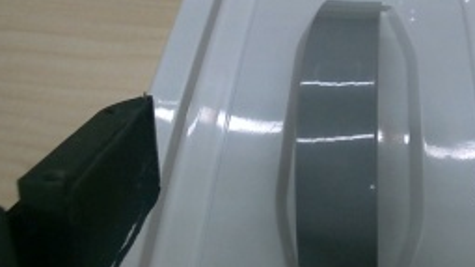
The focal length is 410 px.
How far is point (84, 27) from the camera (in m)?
0.207
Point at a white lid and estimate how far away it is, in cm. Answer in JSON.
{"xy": [252, 98], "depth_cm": 17.1}
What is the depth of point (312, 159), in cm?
12.0
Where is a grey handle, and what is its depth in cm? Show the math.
Position in the image: (345, 146)
Edge pixels: (295, 154), (376, 155)
Apparent size = √((376 − 295)² + (155 − 154)²) = 81 px
Physical size ≈ 2.4 cm
Depth = focal length × physical size ÷ apparent size = 410 × 2.4 ÷ 81 = 12.1 cm
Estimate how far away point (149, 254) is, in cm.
13.9
